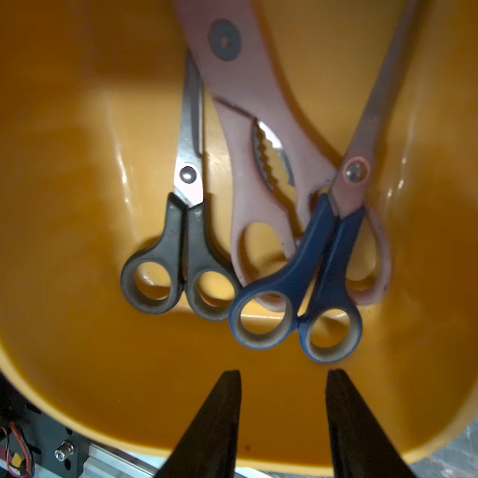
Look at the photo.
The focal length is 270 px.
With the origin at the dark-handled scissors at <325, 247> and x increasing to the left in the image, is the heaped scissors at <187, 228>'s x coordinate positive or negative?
positive

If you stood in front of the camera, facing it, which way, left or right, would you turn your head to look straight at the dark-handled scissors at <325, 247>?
left

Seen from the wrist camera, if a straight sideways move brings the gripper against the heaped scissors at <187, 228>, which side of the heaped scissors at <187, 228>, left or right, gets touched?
right

